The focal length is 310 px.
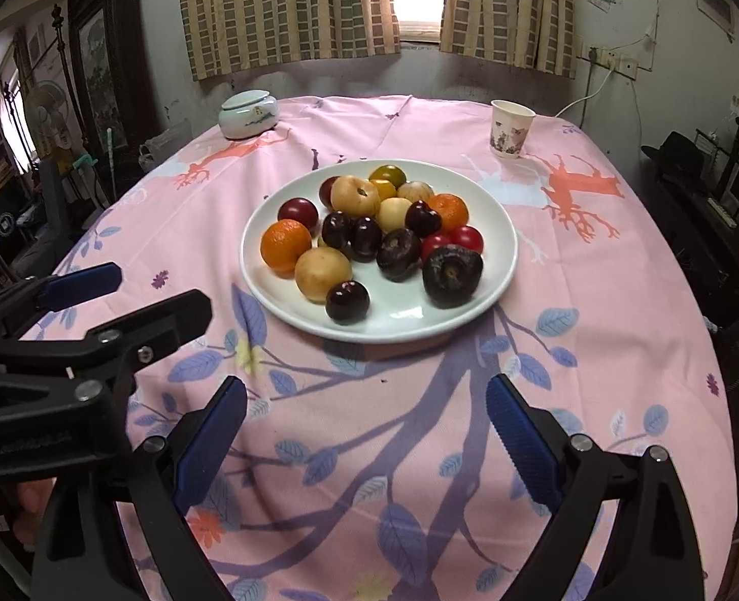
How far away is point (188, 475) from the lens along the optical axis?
62mm

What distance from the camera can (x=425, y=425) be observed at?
191 millimetres

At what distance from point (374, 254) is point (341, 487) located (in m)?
0.190

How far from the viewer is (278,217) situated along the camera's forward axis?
293mm

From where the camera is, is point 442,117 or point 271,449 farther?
point 442,117

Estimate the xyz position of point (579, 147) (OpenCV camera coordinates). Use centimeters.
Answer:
(40.3, -29.0, 44.3)

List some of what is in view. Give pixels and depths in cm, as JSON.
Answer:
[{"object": "paper cup", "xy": [511, 129], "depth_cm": 38.3}, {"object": "lidded white jar", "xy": [248, 113], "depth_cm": 51.4}, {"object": "white plate", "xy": [500, 286], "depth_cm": 21.8}]

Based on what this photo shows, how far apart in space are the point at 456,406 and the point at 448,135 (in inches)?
18.32

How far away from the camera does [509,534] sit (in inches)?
5.30

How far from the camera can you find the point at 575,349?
0.211 metres

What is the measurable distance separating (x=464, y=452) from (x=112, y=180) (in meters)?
1.975

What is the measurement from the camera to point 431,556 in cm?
13.4

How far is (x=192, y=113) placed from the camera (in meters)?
1.191

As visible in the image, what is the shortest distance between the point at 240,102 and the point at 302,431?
624 millimetres

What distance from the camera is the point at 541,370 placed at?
0.206 m

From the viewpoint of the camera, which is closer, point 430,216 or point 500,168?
point 430,216

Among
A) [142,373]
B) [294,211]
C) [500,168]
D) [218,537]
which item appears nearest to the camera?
[218,537]

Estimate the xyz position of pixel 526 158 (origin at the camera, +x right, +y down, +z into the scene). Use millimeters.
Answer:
(250, -225, 415)
